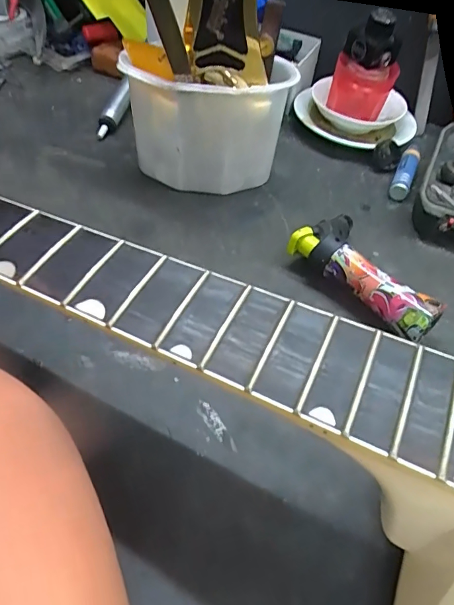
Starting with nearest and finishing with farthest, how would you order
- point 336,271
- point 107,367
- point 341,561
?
point 341,561, point 107,367, point 336,271

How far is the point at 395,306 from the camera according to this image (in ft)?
0.997

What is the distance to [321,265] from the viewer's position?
13.19 inches

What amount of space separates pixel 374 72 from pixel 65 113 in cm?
33.0

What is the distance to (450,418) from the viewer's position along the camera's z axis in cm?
16.4

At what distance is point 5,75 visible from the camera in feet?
1.734

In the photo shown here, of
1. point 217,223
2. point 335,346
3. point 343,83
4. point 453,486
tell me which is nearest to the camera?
point 453,486

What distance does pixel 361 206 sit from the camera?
42.6cm

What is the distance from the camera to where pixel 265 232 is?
1.250 feet

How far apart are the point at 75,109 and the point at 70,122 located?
0.067 feet

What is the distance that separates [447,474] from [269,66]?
34.5 centimetres

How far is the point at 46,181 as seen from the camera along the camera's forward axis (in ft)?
1.351

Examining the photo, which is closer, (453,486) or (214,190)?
(453,486)

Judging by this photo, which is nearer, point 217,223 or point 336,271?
point 336,271

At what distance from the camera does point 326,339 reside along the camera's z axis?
18.5 centimetres

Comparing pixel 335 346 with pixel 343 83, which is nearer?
pixel 335 346

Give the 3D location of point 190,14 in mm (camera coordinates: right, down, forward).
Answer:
(-26, -208, 320)

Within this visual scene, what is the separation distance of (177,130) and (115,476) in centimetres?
26.2

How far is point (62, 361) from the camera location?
0.938ft

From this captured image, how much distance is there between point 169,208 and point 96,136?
133 mm

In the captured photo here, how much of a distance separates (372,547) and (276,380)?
124 mm

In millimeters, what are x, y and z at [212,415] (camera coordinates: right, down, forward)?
(-9, 70, 273)

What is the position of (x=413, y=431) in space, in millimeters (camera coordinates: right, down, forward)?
(68, 47, 161)
